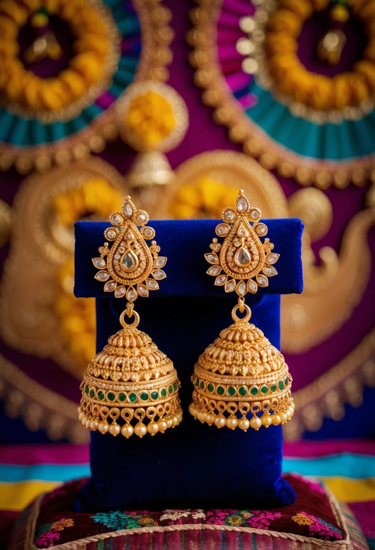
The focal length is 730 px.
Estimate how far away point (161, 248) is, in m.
0.225
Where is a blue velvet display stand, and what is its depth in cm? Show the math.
Pixel: (182, 340)
Endpoints: (184, 507), (195, 221)
Size in the image = sqrt((195 - 184)^2 + (507 - 221)^2) = 286 px
Physical size: about 9.3 cm
Distance = focal length * physical size / size in the image = 730 * 9.3 / 286 = 23.7 cm
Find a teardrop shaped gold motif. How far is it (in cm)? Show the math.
Pixel: (242, 250)
Endpoints: (241, 214), (243, 277)
Size in the image = sqrt((243 - 241)^2 + (277 - 214)^2) = 63 px
Physical size: about 1.9 cm
Distance = focal length * physical size / size in the image = 730 * 1.9 / 63 = 22.0 cm
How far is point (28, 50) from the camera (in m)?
0.329
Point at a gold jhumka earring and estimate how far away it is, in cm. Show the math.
Pixel: (130, 349)
Endpoints: (128, 196), (130, 435)
Size in the image = sqrt((130 - 128)^2 + (435 - 196)^2) = 239 px
Physical size: about 7.1 cm
Distance = focal length * physical size / size in the image = 730 * 7.1 / 239 = 21.7 cm
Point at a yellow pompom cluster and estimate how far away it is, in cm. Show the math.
Pixel: (150, 118)
Endpoints: (147, 91), (153, 147)
Size in the image = sqrt((153 - 147)^2 + (147 - 91)^2) = 56 px
Physical size: about 2.6 cm
Distance = focal length * physical size / size in the image = 730 * 2.6 / 56 = 33.9 cm
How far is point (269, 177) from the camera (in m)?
0.345
